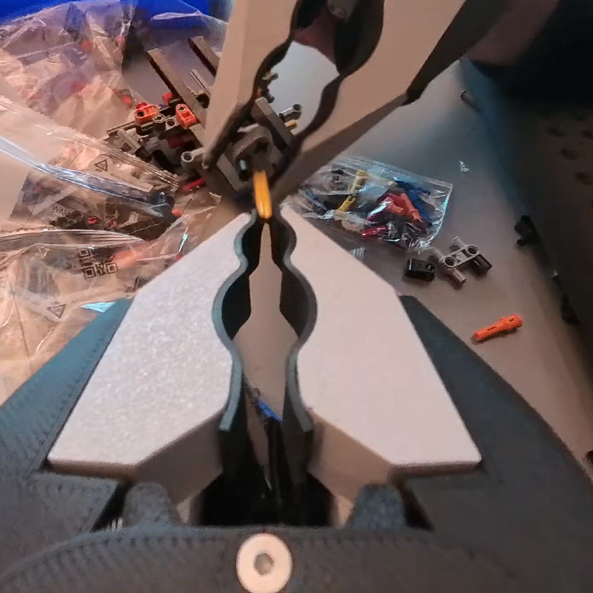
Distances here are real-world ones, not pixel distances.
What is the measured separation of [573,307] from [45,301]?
0.826ft

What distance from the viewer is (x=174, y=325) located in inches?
3.42

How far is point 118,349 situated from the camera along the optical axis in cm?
8.1

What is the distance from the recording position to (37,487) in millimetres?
61

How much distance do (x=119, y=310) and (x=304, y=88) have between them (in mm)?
300

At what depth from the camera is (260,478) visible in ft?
0.578

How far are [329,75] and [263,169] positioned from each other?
24.3 cm

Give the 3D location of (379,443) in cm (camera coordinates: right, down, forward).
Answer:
(1.2, 2.1, 6.9)

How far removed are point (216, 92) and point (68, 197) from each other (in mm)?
129

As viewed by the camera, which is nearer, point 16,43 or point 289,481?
point 289,481

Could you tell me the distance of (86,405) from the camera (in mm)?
71

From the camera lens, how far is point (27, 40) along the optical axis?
0.303 metres

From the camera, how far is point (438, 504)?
0.206 feet

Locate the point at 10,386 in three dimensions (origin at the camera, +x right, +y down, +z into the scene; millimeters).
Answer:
(-113, 34, 169)

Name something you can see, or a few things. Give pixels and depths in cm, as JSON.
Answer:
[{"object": "tabletop", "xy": [500, 233], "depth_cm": 26.3}, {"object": "dark grey block", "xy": [248, 151], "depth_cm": 14.4}, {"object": "yellow axle", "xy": [261, 190], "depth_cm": 14.3}]

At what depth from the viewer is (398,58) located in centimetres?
15.0
